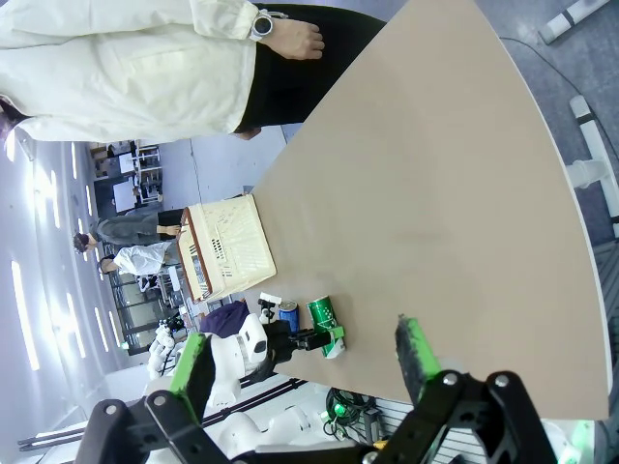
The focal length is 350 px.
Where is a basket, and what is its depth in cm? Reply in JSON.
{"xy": [227, 246], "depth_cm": 96.2}
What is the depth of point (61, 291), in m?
4.15
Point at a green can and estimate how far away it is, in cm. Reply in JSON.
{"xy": [324, 313], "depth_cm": 74.9}
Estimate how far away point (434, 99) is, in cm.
42.0
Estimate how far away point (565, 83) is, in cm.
93.3
